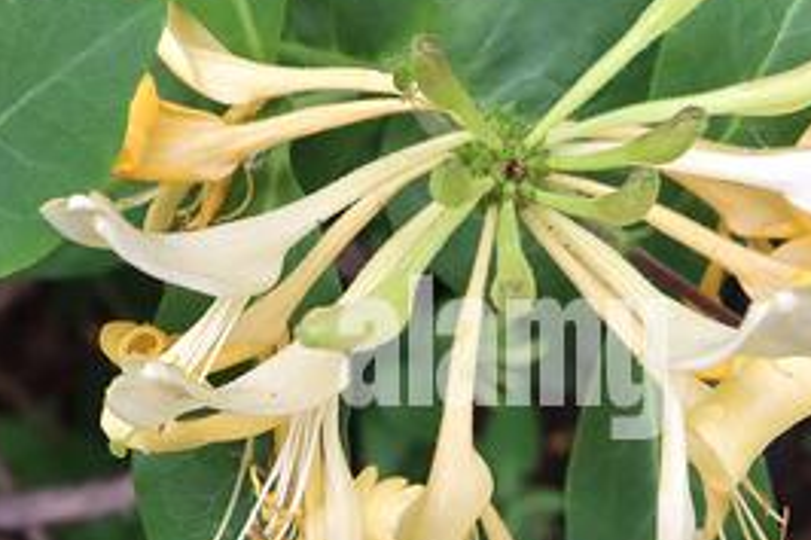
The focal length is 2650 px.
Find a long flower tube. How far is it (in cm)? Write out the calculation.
Pixel: (239, 239)
Opposite edges: (65, 236), (468, 141)
Size in pixels = sqrt((468 - 65)^2 + (236 - 141)^2) = 414 px
Actual size: about 3.8 cm
Distance from the camera = focal length * actual size / size in pixels = 2650 * 3.8 / 414 = 24.3 cm
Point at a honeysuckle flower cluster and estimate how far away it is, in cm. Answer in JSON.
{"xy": [547, 199], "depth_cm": 25.9}
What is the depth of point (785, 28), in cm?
28.5
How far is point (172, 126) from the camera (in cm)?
25.5
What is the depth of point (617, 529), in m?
0.312
